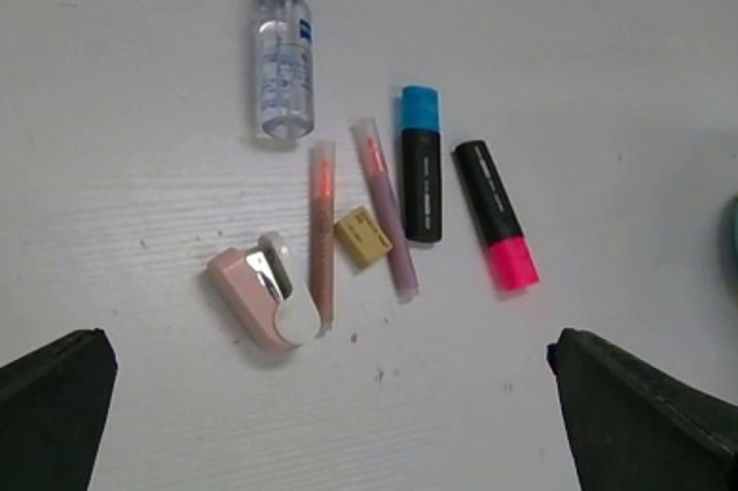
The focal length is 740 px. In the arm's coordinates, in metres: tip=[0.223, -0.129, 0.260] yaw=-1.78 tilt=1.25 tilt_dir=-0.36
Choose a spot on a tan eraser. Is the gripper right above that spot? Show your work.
Tan eraser: at (359, 234)
Going straight down, the gripper lands at: (152, 451)
Offset right in the image ~ 0.110 m
Offset up in the image ~ 0.129 m
Image right, in the arm's axes = (cos(yaw), sin(yaw)) = (cos(-1.78), sin(-1.78)) = (-0.208, -0.978)
Image up, in the arm's axes = (-sin(yaw), cos(yaw)) = (0.978, -0.208)
Move = offset right * image right + offset up * image up = 0.110 * (-0.208, -0.978) + 0.129 * (0.978, -0.208) = (0.103, -0.134) m
Target = tip + move = (0.223, -0.129) + (0.103, -0.134) = (0.326, -0.263) m
Distance to move = sqrt(0.103**2 + (-0.134)**2) = 0.169 m
Lined up (within 0.02 m)? 0.169 >= 0.02, so no
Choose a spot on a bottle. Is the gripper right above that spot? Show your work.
Bottle: at (283, 31)
Going straight down, the gripper lands at: (152, 451)
Offset right in the image ~ 0.054 m
Offset up in the image ~ 0.243 m
Image right, in the arm's axes = (cos(yaw), sin(yaw)) = (cos(-1.78), sin(-1.78)) = (-0.208, -0.978)
Image up, in the arm's axes = (-sin(yaw), cos(yaw)) = (0.978, -0.208)
Move = offset right * image right + offset up * image up = 0.054 * (-0.208, -0.978) + 0.243 * (0.978, -0.208) = (0.226, -0.103) m
Target = tip + move = (0.223, -0.129) + (0.226, -0.103) = (0.449, -0.232) m
Distance to move = sqrt(0.226**2 + (-0.103)**2) = 0.248 m
Lined up (within 0.02 m)? 0.248 >= 0.02, so no
